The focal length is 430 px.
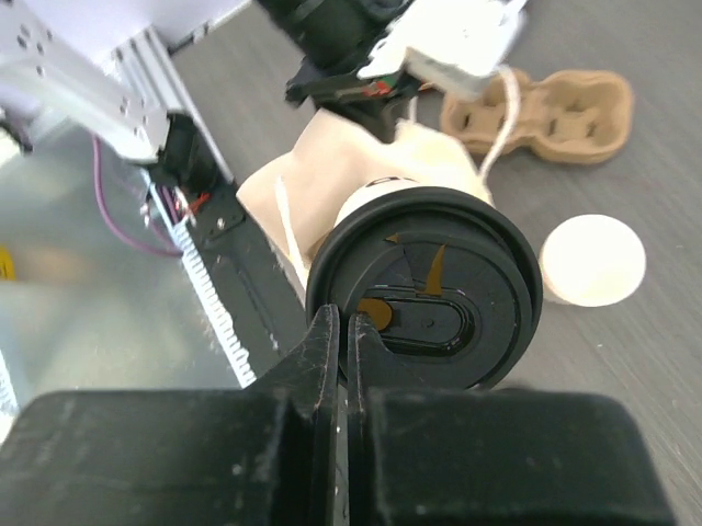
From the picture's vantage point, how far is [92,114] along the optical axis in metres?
0.43

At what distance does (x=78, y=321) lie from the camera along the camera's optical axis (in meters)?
0.66

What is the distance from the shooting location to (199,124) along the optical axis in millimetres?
682

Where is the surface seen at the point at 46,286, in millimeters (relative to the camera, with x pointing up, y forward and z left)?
(-39, 686, 494)

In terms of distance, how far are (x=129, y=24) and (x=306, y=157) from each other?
1.924 ft

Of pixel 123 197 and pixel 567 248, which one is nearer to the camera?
pixel 567 248

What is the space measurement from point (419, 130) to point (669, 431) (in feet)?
1.45

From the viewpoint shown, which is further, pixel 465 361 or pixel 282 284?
pixel 282 284

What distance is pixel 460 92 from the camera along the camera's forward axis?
0.21 meters

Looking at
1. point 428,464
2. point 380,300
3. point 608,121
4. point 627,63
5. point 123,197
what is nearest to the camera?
point 428,464

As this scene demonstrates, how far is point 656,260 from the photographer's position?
0.51 meters

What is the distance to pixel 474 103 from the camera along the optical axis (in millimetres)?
568

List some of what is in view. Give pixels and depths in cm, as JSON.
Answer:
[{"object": "open lidless cup", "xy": [595, 260], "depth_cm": 40.9}, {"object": "black sip lid", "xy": [428, 290], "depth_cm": 14.6}]

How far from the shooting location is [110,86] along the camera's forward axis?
1.451 ft

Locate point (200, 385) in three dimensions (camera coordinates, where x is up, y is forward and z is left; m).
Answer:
(-0.172, 0.599, 0.214)

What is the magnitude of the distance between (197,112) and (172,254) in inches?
9.23

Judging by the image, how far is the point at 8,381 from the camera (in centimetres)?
66.6

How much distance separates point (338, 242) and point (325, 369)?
0.219ft
